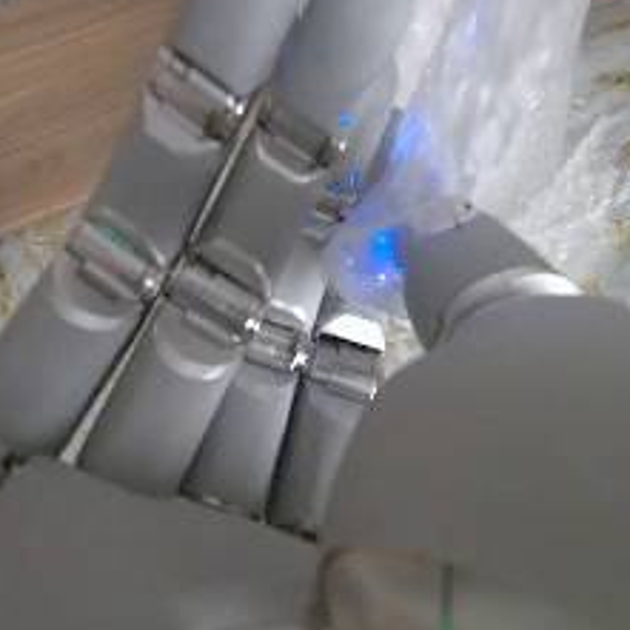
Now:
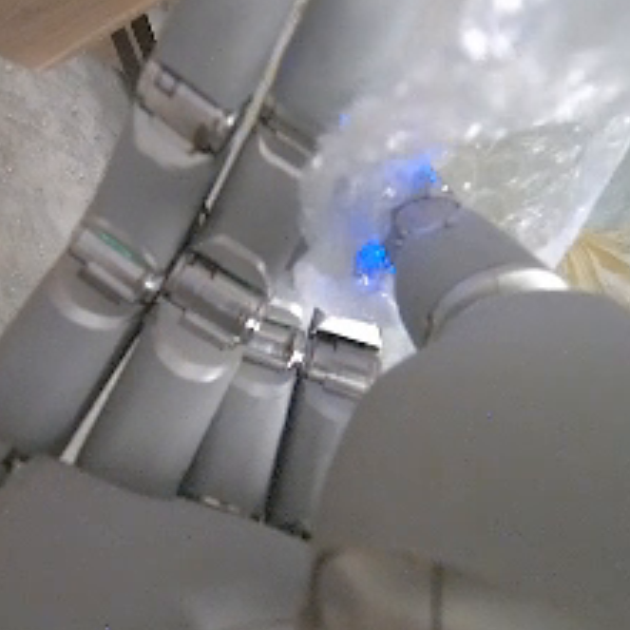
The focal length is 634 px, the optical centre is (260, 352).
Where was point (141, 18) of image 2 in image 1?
out of view
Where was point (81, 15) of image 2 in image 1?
out of view
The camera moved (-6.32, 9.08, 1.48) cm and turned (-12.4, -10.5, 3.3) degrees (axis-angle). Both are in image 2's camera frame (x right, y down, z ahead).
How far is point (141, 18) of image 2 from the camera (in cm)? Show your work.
Same point in image 1: out of view, so can't triangulate
Estimated depth: about 67.5 cm
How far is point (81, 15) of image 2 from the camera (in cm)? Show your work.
Same point in image 1: out of view, so can't triangulate
Estimated depth: about 63.6 cm
